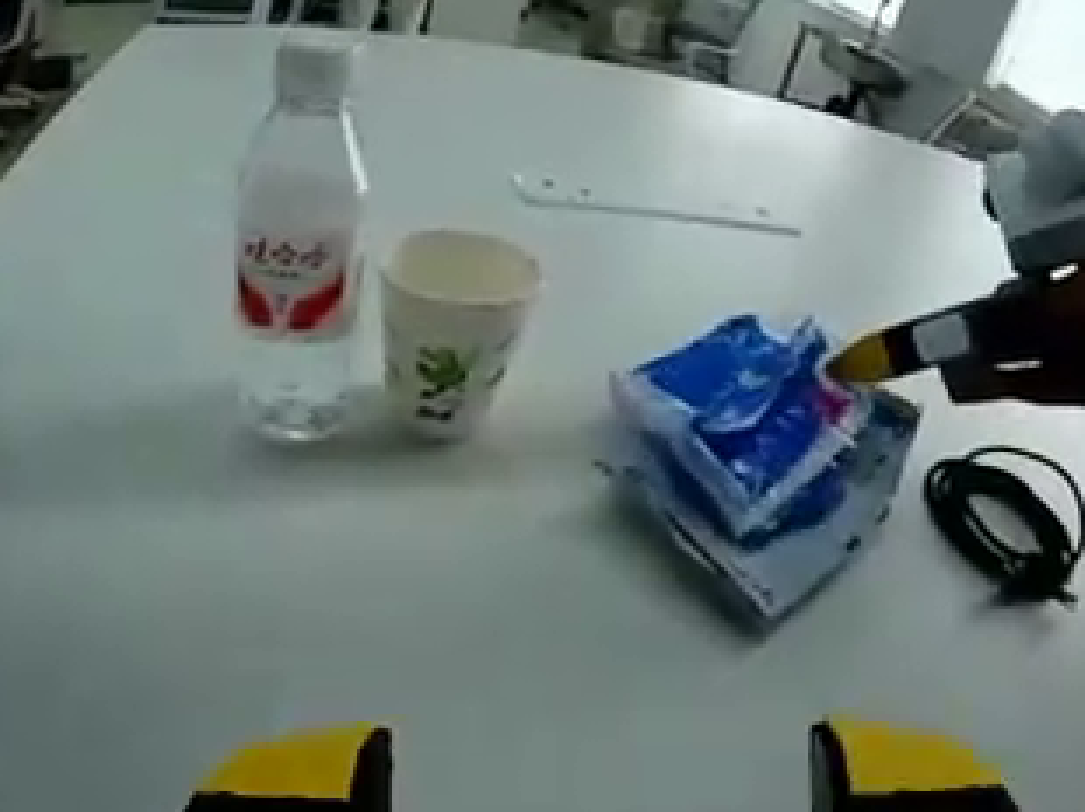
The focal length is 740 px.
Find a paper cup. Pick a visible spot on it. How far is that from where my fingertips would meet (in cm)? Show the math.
Where the fingertips would meet: at (588, 693), depth ≈ 12.4 cm
Paper cup: at (435, 386), depth ≈ 31.9 cm
Forward = object depth - fingertip depth = 31.9 - 12.4 = 19.5 cm
Right of the fingertips ≈ -7.1 cm
Down from the fingertips ≈ -6.0 cm
Straight-line distance = √(forward² + right² + down²) = √(19.5² + (-7.1)² + (-6.0)²) = 21.6 cm
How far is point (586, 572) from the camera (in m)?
0.302
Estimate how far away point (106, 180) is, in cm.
45.2
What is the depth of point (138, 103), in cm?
58.2
